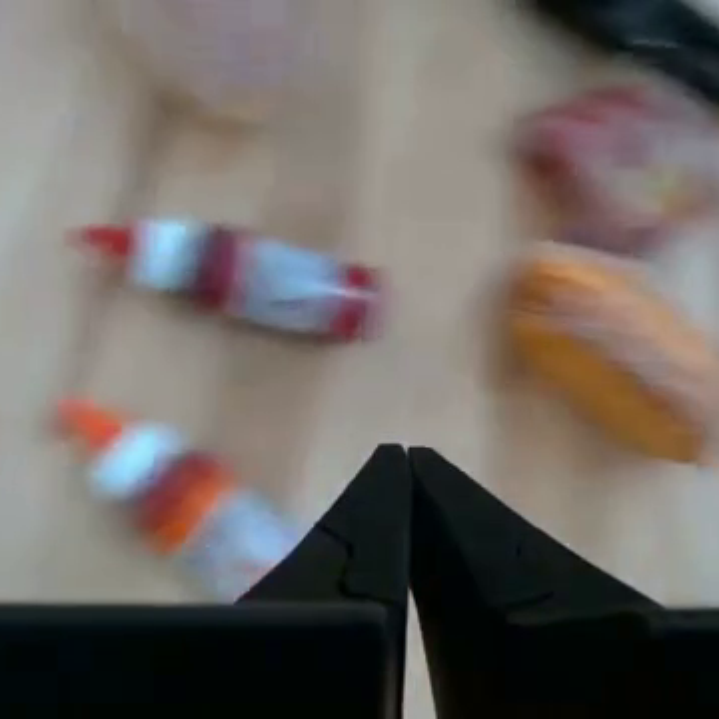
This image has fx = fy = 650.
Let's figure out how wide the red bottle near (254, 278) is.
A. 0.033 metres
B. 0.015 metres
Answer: A
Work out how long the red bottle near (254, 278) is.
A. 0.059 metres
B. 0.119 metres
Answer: B
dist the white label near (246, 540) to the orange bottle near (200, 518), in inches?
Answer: 0.7 inches
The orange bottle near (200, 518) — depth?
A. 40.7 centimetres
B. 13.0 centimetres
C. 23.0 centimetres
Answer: C
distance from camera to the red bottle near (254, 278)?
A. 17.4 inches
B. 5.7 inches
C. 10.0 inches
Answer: C
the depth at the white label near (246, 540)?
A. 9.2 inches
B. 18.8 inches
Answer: A
